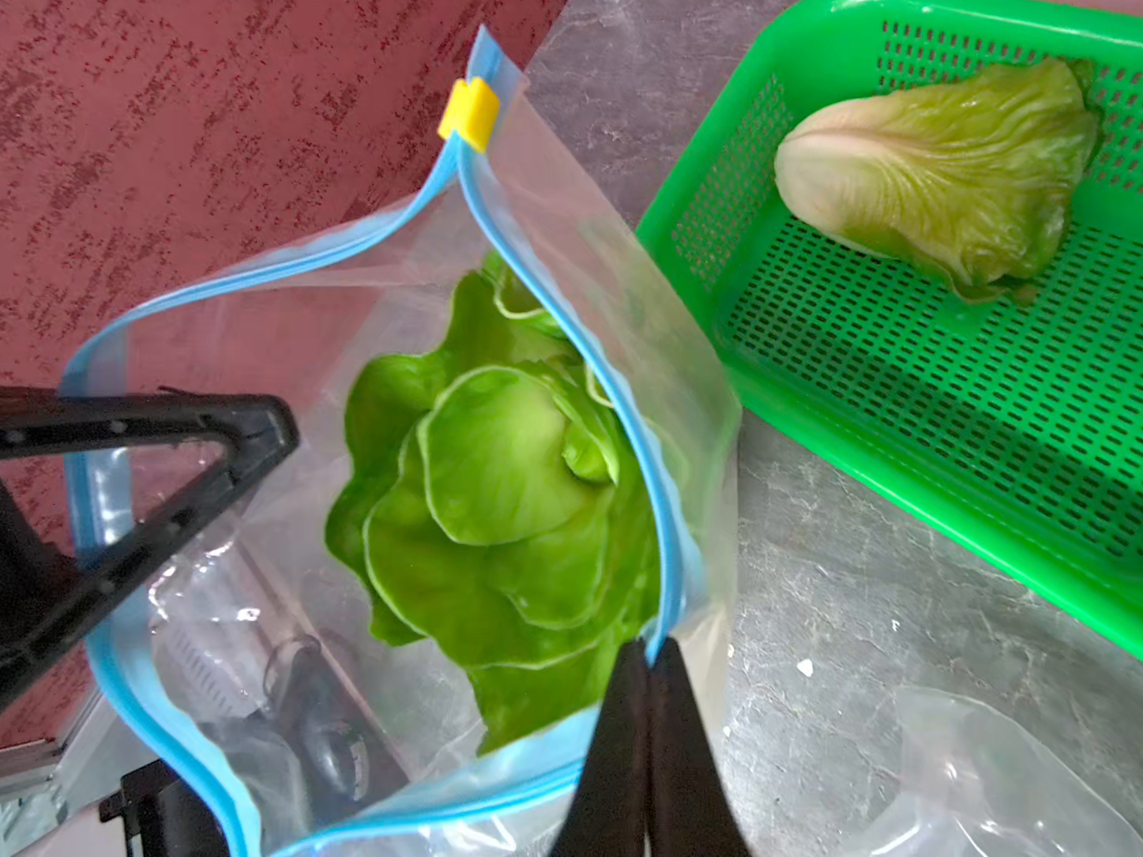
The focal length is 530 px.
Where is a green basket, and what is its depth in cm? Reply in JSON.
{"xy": [978, 439], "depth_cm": 33.0}
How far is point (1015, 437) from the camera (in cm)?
32.3
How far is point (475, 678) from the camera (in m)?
0.135
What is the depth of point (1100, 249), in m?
0.334
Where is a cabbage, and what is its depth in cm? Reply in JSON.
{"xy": [946, 172], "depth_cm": 29.3}
